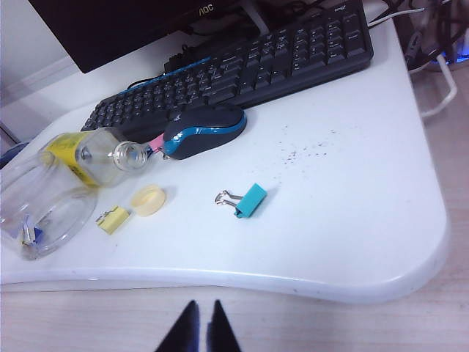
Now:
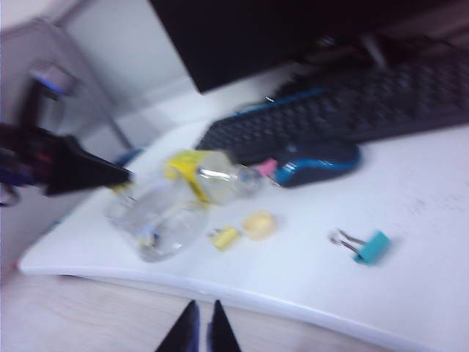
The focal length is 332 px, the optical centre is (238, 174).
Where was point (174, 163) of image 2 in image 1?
[51, 149]
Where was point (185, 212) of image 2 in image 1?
[68, 199]
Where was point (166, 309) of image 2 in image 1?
[62, 306]
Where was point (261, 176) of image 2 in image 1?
[152, 151]
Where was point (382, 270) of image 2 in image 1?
[261, 221]
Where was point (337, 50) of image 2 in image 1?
[221, 18]
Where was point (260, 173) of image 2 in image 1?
[151, 148]
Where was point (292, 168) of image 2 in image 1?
[180, 138]
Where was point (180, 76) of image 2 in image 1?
[62, 56]
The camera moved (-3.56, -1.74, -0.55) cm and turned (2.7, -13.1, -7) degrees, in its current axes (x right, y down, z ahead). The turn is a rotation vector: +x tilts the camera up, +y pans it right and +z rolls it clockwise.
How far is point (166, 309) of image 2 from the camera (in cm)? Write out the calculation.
Match in image 1: (62, 306)
Lens distortion: small
With the camera's turn undone = (62, 306) rotated by (-2.7, 13.1, 7) degrees = (134, 295)
Disparity in x = 134 - 166 = -32 px
Pixels from centre = 134 - 238 = -104 px
Depth = (focal length · move right - pixels from centre · move ahead) / disparity = (332 · (-3.56) - (-104) · (-0.55)) / (-32) = (-1181.92 - 57.2) / (-32) = -1239.12 / (-32) = 38.7 cm
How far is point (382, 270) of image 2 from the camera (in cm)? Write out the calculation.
Match in image 1: (261, 221)
Lens distortion: small
With the camera's turn undone = (261, 221) rotated by (-2.7, 13.1, 7) degrees = (333, 247)
Disparity in x = 333 - 382 = -49 px
Pixels from centre = 333 - 238 = 95 px
Depth = (focal length · move right - pixels from centre · move ahead) / disparity = (332 · (-3.56) - 95 · (-0.55)) / (-49) = (-1181.92 - (-52.25)) / (-49) = -1129.67 / (-49) = 23.1 cm
